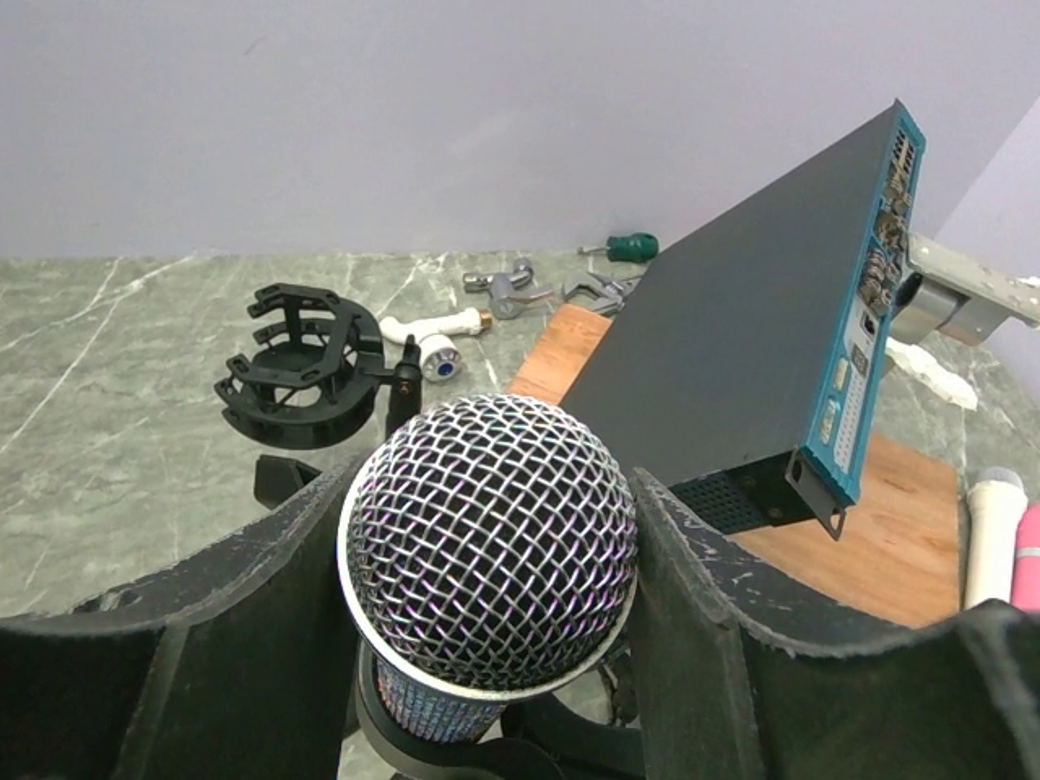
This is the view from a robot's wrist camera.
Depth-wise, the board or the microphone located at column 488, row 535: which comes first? microphone
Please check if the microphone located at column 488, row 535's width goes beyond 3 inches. no
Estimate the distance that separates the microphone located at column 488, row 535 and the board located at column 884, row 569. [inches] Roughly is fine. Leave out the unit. 24
